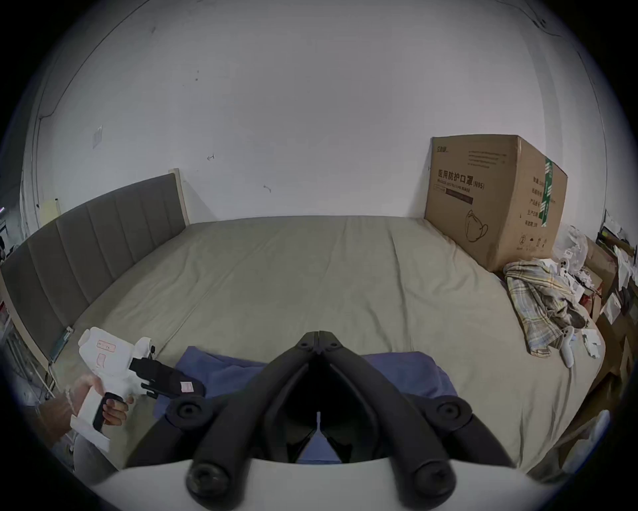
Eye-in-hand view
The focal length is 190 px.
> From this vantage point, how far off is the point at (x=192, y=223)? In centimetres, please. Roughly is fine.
105
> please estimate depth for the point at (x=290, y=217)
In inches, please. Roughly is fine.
39
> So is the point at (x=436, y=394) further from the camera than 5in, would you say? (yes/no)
yes
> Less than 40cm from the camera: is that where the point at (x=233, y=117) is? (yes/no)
no
